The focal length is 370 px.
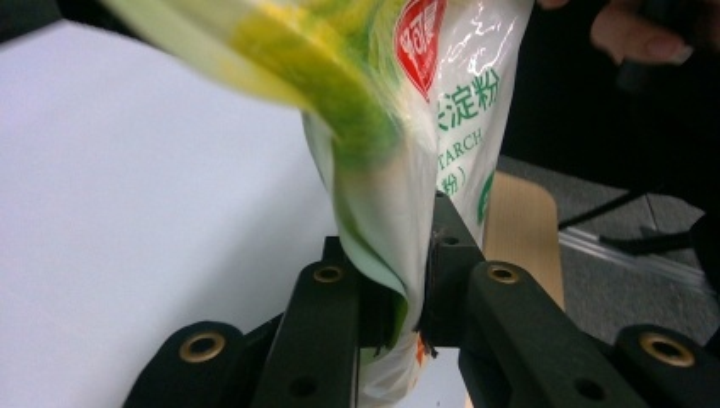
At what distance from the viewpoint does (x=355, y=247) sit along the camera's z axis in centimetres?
7.3

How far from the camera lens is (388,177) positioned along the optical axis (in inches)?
2.54

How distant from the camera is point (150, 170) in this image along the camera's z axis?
0.293 m

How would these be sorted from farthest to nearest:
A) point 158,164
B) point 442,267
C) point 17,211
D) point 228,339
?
point 158,164 > point 17,211 > point 442,267 > point 228,339

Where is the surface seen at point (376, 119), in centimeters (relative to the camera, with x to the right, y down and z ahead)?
(0.3, -1.4, 6.0)

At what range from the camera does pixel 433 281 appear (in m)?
0.079

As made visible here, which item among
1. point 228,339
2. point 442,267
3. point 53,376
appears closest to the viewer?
point 228,339

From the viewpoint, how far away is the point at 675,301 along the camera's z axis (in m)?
1.042

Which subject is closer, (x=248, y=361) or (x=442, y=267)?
(x=248, y=361)

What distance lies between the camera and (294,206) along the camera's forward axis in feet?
0.950

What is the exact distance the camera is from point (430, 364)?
219 mm

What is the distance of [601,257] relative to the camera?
1122 mm

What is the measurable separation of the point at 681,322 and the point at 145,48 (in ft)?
4.459

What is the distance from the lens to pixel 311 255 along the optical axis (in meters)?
0.260

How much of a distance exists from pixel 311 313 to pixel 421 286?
0.026m

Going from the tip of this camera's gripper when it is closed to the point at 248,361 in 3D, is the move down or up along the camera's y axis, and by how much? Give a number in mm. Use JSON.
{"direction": "down", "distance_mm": 18}

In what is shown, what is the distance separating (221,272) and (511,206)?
10.46 inches

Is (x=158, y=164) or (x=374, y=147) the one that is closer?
(x=374, y=147)

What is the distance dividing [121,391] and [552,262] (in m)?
0.316

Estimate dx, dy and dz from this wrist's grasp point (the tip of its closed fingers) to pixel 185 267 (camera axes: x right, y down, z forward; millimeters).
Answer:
(-123, 34, 126)

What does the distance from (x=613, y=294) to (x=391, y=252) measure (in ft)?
4.002

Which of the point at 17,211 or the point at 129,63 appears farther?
the point at 129,63

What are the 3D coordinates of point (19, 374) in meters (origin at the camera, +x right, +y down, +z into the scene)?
(-0.172, 0.086, 0.185)

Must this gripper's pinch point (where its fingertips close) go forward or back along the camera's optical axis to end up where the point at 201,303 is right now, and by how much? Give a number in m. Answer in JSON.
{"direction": "forward", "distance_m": 0.112}

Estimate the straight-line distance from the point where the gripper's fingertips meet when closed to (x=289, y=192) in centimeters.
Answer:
19.7

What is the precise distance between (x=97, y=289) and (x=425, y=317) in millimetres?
224

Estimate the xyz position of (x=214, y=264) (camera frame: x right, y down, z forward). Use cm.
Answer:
(-9.7, 4.0, 24.5)
